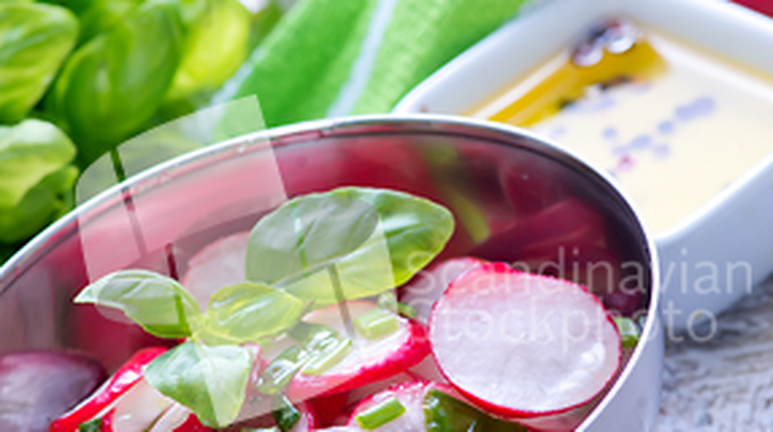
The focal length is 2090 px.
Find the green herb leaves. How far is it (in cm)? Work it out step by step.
Pixel: (271, 309)
Edges: (147, 368), (447, 211)
Apparent size = √((447 − 147)² + (368 − 211)²) = 339 px
Real size ≈ 5.8 cm
Depth = focal length × real size / apparent size = 2090 × 5.8 / 339 = 35.8 cm
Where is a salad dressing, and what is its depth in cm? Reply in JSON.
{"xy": [658, 117], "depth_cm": 45.6}
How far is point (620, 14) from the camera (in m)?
0.489
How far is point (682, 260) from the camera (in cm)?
41.1
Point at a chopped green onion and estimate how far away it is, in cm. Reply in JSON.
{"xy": [468, 425], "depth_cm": 34.1}
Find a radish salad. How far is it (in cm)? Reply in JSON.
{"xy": [317, 392], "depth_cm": 34.6}
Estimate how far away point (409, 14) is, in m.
0.486
